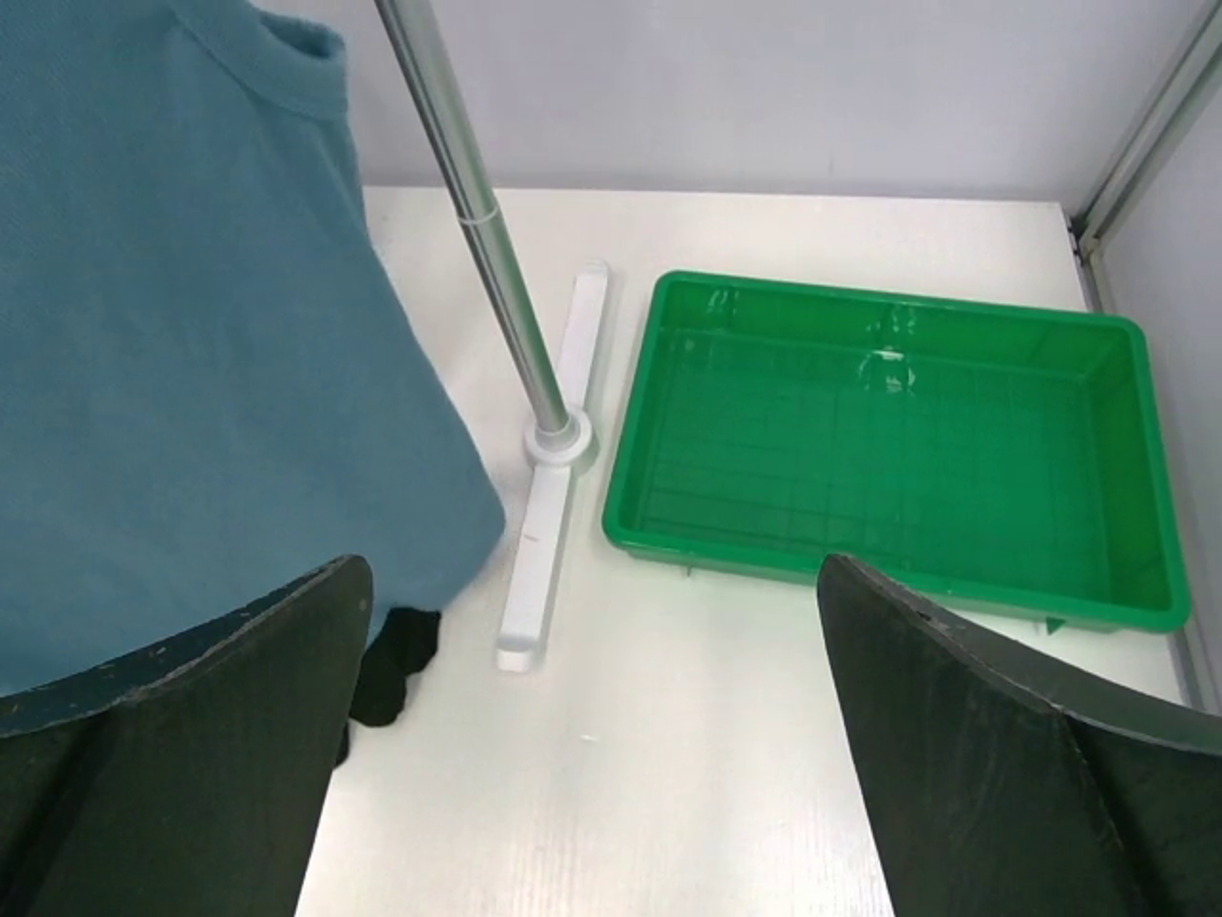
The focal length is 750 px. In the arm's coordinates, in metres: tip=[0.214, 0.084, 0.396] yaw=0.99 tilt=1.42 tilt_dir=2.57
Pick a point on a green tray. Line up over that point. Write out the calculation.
Green tray: at (636, 428)
Going straight down, the gripper lands at: (646, 808)
Gap right in the image ≈ 0.002 m
Gap up in the image ≈ 0.247 m
Image right, in the arm's axes = (cos(yaw), sin(yaw)) = (cos(0.99), sin(0.99)) = (0.549, 0.836)
Image up, in the arm's axes = (-sin(yaw), cos(yaw)) = (-0.836, 0.549)
Move = gap right × image right + gap up × image up = 0.002 × (0.549, 0.836) + 0.247 × (-0.836, 0.549) = (-0.205, 0.137) m
New position = tip + move = (0.214, 0.084) + (-0.205, 0.137) = (0.009, 0.221) m
Length of the move = √((-0.205)² + 0.137²) = 0.247 m
Lined up to begin with (within 0.02 m)? 0.247 ≥ 0.02, so no
